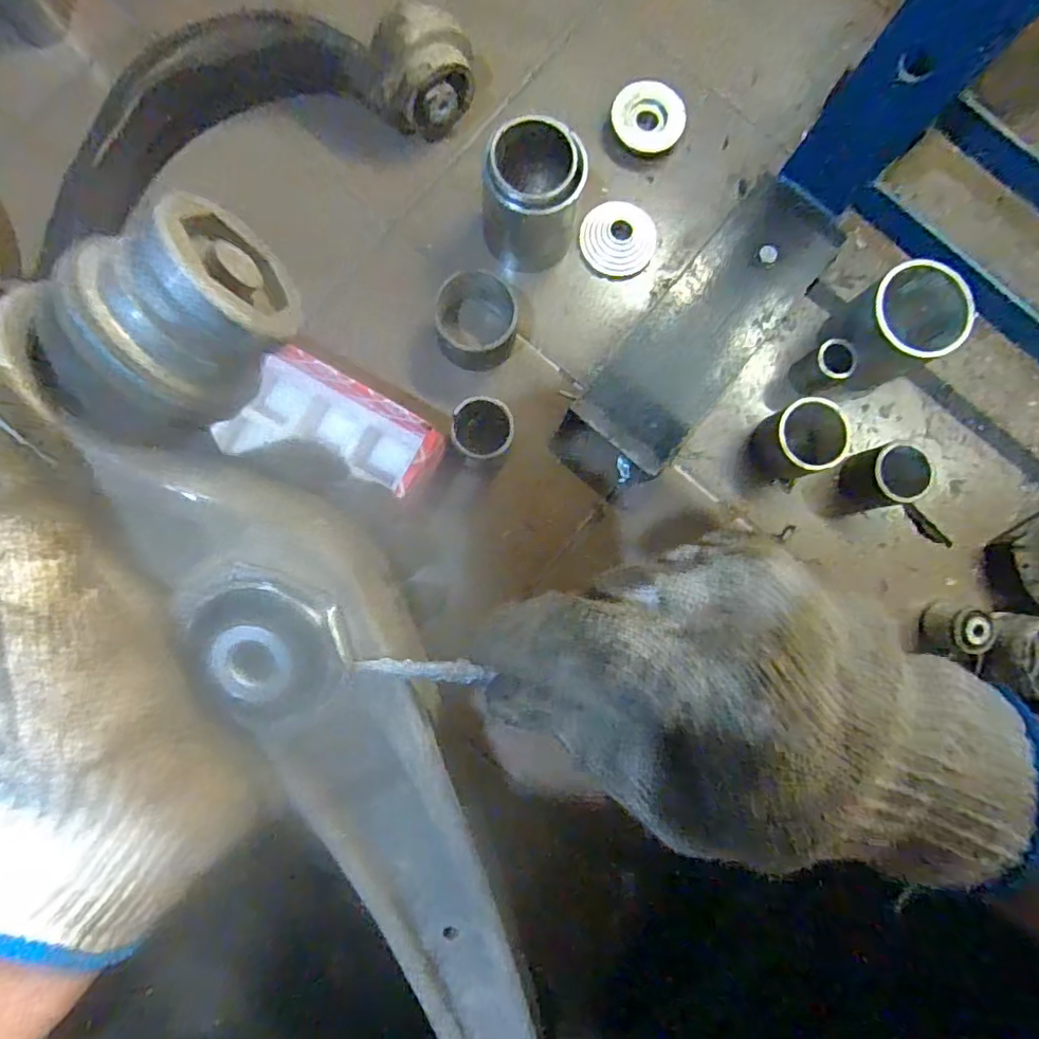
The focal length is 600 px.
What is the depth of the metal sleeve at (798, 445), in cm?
58.3
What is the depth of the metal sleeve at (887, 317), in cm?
58.4
